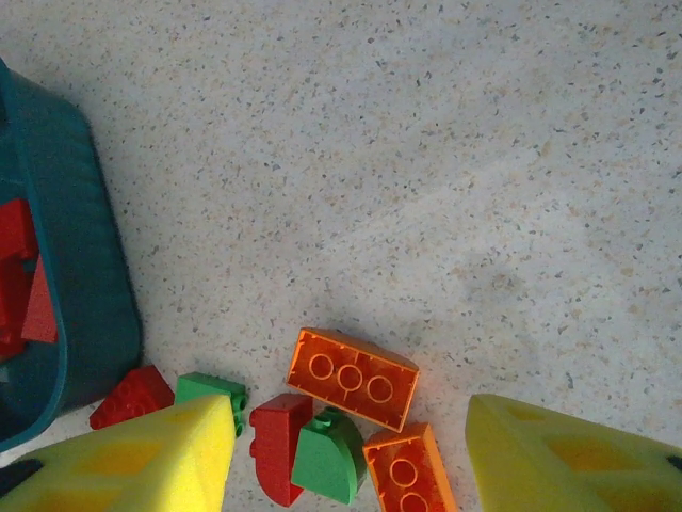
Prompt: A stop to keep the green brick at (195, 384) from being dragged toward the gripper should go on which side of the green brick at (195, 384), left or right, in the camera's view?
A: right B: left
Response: A: right

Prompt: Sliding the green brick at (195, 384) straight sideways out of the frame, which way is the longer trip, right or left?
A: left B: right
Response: B: right

